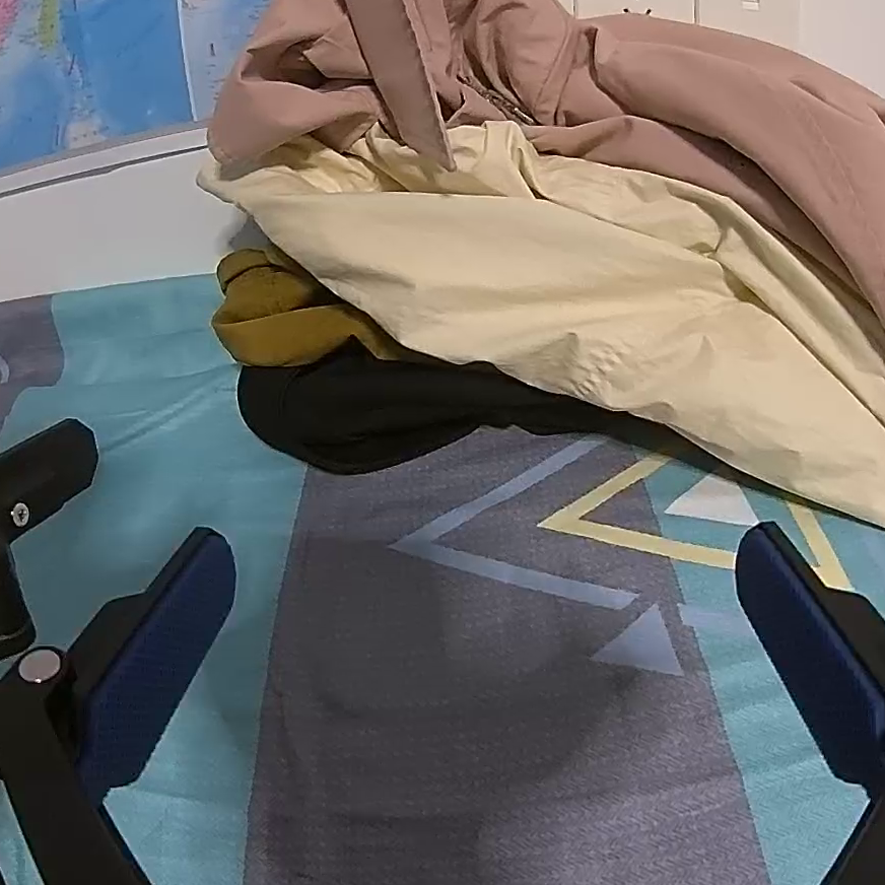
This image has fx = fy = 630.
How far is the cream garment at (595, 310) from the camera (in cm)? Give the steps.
True size: about 10.4 cm
Endpoints: (565, 392), (648, 173)
Size in pixels = sqrt((648 - 565)^2 + (392 - 173)^2) = 234 px
Depth = focal length * true size / size in pixels = 630 * 10.4 / 234 = 28.0 cm
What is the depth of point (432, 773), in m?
0.179
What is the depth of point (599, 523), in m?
0.275
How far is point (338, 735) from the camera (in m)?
0.191
